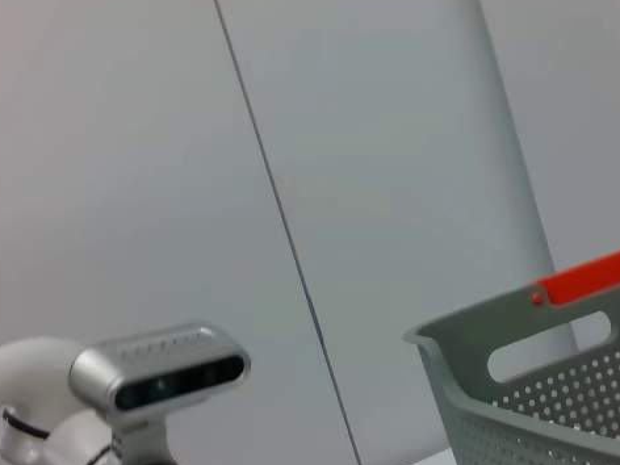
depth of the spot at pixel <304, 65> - 86.2 cm.
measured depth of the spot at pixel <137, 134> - 81.3 cm.
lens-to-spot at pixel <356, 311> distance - 87.9 cm.
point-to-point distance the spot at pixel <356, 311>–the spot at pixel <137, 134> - 29.9 cm.
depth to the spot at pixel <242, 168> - 84.3 cm.
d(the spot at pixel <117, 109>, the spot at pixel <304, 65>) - 20.1 cm.
